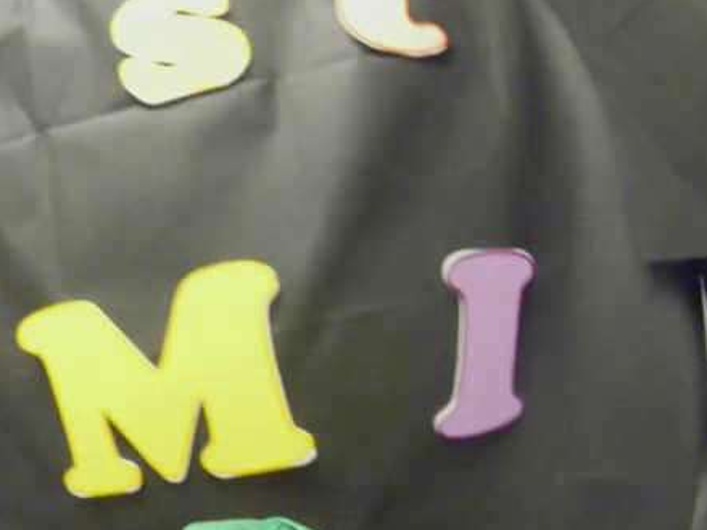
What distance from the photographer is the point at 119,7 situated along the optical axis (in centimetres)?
62.3

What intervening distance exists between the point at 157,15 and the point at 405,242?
502mm

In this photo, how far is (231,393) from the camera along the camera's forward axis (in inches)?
23.83

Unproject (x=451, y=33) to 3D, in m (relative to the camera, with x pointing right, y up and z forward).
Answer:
(0.166, 0.391, 0.681)

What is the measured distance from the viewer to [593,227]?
0.690 metres

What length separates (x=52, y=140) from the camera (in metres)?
0.603

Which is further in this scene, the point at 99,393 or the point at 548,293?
the point at 548,293

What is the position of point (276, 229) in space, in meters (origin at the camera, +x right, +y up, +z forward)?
(-0.092, 0.050, 0.628)

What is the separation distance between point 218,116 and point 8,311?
0.408 metres

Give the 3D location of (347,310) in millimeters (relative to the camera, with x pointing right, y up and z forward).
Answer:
(-7, -63, 637)

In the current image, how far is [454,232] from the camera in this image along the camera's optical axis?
664 mm

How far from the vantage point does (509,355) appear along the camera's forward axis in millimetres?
667

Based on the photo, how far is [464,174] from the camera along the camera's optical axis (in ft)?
2.193

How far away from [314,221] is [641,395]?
0.556 metres

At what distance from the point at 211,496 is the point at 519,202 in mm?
610

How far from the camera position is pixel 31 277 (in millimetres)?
580

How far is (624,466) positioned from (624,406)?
4.25 inches

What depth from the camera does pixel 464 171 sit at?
668 mm

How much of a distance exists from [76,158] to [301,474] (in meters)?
0.565
